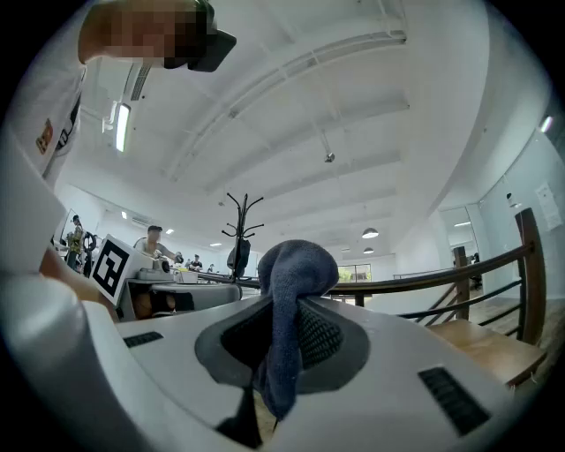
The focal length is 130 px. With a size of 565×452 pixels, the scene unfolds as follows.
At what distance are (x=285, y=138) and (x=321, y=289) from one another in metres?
3.748

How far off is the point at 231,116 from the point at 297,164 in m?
2.172

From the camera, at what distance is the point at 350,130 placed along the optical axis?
267.9 centimetres

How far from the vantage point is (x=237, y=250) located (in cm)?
121.4

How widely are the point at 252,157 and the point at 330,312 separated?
415.6 centimetres

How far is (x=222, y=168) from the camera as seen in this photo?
12.438ft

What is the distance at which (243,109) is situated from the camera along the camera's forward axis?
221.2 centimetres

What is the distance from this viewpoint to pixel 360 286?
835 mm

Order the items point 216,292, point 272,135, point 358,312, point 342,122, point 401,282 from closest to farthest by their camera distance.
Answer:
1. point 358,312
2. point 216,292
3. point 401,282
4. point 342,122
5. point 272,135

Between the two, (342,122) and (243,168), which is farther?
(243,168)

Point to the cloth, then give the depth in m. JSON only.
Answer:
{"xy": [296, 274], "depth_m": 0.102}

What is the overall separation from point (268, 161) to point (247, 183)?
1.204 m

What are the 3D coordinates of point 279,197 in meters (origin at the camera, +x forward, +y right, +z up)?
(5.079, -0.165, 1.181)

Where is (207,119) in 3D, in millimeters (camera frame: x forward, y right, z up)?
(2291, -1736, 2456)

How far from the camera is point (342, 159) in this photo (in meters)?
3.514

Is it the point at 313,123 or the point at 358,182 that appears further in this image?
the point at 358,182

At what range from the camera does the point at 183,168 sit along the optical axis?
3.451 metres

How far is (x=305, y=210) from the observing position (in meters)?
5.727
